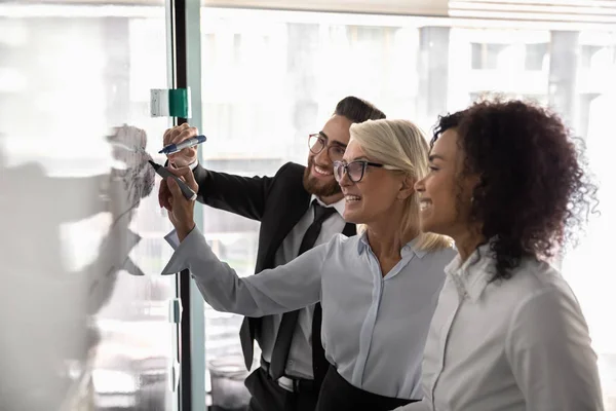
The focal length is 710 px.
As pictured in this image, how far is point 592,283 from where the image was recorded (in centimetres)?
282

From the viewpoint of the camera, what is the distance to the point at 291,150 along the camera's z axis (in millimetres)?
2631

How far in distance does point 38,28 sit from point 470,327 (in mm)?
768

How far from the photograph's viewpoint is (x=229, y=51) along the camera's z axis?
8.37ft

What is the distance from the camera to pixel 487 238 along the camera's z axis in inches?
45.8

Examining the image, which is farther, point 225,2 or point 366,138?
point 225,2

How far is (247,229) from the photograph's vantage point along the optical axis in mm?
2621

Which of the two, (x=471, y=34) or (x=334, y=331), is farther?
(x=471, y=34)

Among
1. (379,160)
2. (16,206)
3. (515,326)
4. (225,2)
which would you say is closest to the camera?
(16,206)

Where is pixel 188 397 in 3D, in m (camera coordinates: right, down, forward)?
(-0.43, 0.69, 2.55)

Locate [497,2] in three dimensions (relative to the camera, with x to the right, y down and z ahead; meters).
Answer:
(0.71, -0.76, 2.66)

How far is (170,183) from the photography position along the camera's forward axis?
5.04 feet

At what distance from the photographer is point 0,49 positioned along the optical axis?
608 millimetres

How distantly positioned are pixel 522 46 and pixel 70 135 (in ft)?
7.31

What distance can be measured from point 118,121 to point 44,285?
511mm

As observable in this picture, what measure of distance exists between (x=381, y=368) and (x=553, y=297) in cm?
56

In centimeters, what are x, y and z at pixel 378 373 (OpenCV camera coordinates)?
(15, 35, 149)

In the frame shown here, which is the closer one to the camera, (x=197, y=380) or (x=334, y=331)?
(x=334, y=331)

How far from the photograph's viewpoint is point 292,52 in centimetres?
259

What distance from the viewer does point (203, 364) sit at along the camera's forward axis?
260 centimetres

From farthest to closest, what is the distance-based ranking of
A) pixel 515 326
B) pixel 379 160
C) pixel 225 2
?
pixel 225 2 → pixel 379 160 → pixel 515 326

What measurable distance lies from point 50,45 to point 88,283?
345 millimetres

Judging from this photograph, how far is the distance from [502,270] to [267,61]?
1676mm
